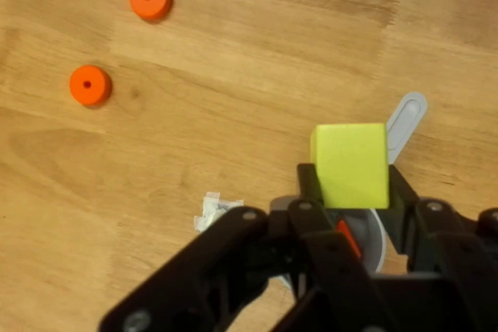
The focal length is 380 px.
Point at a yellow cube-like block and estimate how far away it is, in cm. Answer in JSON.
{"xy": [348, 145], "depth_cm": 15.4}
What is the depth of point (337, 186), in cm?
15.4
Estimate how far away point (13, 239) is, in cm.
37.3
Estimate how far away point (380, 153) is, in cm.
15.3
